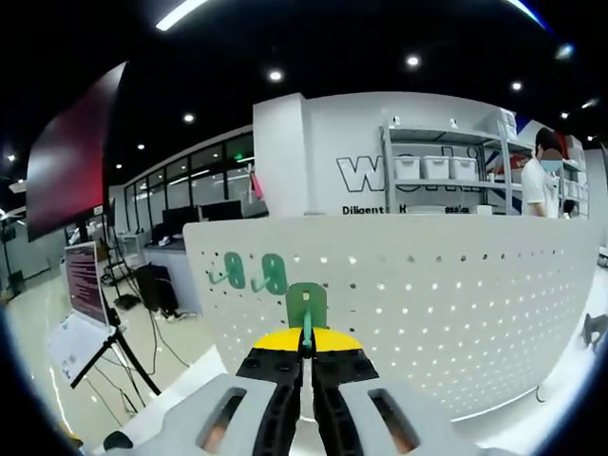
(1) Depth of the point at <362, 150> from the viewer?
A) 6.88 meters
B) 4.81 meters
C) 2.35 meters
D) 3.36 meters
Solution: C
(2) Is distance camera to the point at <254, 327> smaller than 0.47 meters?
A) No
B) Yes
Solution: B
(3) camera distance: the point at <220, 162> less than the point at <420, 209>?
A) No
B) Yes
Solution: A
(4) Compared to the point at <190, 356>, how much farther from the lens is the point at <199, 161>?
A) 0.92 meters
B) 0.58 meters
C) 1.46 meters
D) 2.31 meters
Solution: D
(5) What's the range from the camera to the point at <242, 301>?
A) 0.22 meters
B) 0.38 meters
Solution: A
